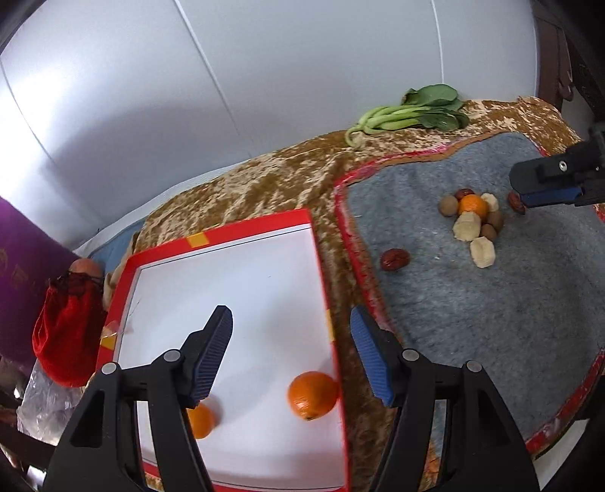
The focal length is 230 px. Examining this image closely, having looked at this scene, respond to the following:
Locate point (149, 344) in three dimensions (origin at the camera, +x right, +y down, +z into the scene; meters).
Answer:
(-0.159, 0.109, 0.210)

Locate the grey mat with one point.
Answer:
(473, 303)

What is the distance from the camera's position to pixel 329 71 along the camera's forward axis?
0.28 metres

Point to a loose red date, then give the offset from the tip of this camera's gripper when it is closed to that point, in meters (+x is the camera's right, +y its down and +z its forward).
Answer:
[394, 259], offset (0.092, -0.024, 0.063)

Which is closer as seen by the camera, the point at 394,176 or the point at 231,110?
the point at 394,176

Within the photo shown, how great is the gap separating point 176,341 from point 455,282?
0.28 metres

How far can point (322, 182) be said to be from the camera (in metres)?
0.28

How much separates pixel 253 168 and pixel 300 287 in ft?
0.71

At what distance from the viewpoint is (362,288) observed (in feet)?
0.63

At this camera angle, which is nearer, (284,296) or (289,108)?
(284,296)

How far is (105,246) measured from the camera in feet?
1.24

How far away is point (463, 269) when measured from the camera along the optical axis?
0.17 metres

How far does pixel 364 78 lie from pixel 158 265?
1.394ft

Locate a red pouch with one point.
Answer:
[68, 333]

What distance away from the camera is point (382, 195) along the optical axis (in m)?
0.24

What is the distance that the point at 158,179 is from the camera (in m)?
0.38

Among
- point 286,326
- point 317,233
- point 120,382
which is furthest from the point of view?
point 317,233

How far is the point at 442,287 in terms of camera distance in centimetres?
17.2

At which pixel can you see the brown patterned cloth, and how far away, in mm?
(265,182), 308 mm

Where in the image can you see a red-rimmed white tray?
(307, 228)

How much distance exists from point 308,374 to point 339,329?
50 mm

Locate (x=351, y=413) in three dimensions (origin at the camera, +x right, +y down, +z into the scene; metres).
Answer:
(0.044, 0.121, 0.134)
